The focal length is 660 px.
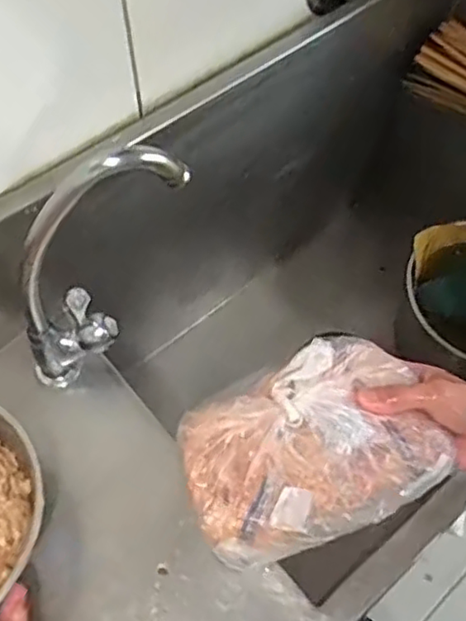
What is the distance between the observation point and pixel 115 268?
694mm

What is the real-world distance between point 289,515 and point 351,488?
50 mm

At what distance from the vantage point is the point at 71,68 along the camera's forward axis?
505 millimetres

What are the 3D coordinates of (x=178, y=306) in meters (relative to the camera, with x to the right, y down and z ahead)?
(-0.066, -0.005, 0.805)

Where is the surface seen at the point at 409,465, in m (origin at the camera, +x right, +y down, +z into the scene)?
(0.130, 0.114, 0.491)

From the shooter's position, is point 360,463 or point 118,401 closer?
point 360,463

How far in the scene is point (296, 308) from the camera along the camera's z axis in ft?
3.034

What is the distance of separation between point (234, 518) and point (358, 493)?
9.3 centimetres

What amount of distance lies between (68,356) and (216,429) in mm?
156

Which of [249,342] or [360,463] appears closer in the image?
[360,463]

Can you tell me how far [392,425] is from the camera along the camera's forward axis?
50.3 cm

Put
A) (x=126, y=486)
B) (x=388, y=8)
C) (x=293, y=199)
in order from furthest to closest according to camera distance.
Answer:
(x=293, y=199) > (x=388, y=8) > (x=126, y=486)

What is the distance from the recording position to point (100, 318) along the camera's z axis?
56.6 cm

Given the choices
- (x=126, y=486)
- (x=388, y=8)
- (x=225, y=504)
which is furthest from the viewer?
(x=388, y=8)

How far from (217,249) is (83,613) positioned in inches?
17.85

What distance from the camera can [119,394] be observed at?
60.8cm

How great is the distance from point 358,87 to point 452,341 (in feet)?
1.191

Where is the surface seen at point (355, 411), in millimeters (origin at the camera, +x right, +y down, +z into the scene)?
(93, 77, 504)

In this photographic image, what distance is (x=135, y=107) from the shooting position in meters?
0.575

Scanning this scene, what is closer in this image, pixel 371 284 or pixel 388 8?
pixel 388 8

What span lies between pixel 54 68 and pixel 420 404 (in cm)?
37.9

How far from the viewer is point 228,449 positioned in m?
0.498

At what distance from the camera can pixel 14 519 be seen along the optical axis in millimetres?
496
